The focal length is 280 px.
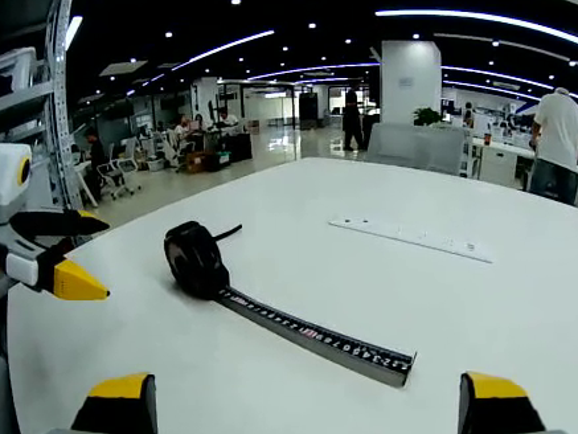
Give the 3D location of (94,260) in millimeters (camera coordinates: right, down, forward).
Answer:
(-379, 71, 444)

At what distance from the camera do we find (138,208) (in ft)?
10.752

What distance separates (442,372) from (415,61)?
20.786 feet

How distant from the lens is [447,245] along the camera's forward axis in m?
0.411

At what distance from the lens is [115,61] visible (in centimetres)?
410.3

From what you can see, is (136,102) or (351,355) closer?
(351,355)

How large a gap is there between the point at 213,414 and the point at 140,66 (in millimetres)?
6492

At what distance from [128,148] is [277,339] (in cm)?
549.6

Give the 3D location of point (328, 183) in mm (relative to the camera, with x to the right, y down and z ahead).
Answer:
(111, -97, 786)

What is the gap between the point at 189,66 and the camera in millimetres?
5534

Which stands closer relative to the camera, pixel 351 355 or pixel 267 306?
pixel 351 355

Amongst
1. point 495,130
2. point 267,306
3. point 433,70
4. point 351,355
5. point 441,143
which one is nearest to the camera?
point 351,355

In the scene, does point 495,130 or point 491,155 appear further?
point 495,130

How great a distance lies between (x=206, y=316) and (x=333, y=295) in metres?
0.151

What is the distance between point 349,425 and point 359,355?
6.6 cm

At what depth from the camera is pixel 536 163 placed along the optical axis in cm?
190.9

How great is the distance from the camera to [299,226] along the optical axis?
511 mm

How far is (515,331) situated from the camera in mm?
216

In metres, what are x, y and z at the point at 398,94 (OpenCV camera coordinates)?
(2.275, -2.688, 5.285)

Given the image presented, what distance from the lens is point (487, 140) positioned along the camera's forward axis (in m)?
2.716

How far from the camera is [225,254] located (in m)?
0.429

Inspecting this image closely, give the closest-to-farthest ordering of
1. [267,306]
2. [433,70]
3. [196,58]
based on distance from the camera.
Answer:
[267,306] < [433,70] < [196,58]

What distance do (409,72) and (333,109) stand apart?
1864 mm
